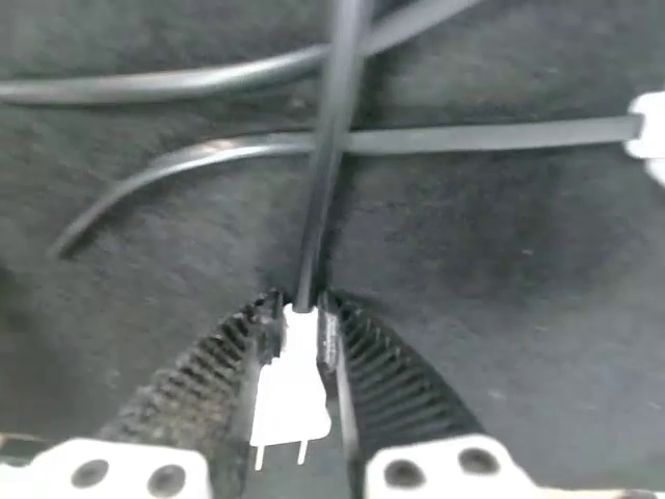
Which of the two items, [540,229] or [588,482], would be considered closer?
[540,229]

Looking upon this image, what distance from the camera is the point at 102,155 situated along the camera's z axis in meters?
0.100

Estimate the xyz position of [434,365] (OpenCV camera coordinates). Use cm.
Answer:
(3.1, 3.5, 13.4)

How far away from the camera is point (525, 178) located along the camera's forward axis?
0.103 m

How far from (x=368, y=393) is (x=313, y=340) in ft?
0.104

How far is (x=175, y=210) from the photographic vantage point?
107 millimetres

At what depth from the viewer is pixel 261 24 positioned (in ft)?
0.284

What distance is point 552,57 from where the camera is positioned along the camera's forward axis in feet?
0.293

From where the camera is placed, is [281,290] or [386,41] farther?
[281,290]

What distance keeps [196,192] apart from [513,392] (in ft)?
0.348

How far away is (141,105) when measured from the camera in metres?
0.095

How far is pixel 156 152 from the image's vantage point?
3.93 inches

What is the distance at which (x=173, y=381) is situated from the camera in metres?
0.093

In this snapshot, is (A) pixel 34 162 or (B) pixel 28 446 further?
(B) pixel 28 446

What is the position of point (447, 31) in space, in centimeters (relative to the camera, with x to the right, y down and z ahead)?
(2.2, -3.9, 8.7)

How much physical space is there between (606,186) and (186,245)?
0.096 meters

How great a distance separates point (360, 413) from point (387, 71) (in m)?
0.065
